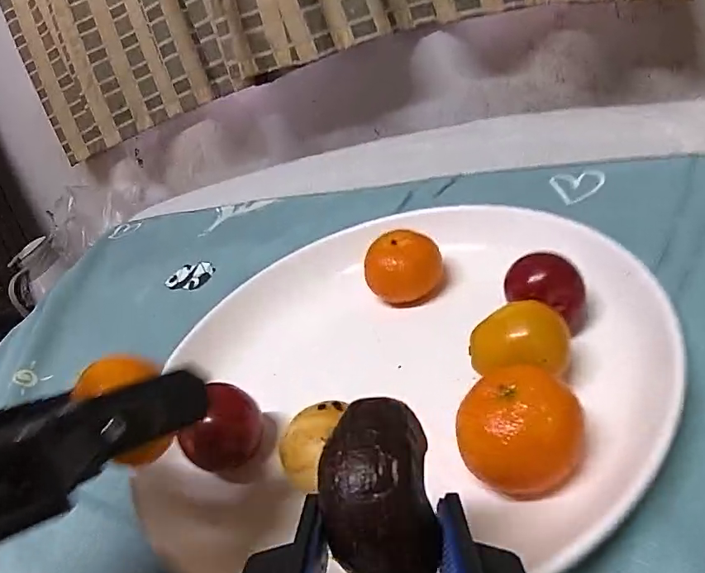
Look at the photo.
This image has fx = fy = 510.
Please report the distance between the lens and the surface at <621, 234>. Use m. Answer: 0.279 m
Kindly provide the distance between the surface at <221, 397> and the surface at <621, 234>. Use m. Answer: 0.245 m
Is the distance from the camera to the surface at <458, 376> smaller than the distance from the camera to the surface at <342, 109>? Answer: yes
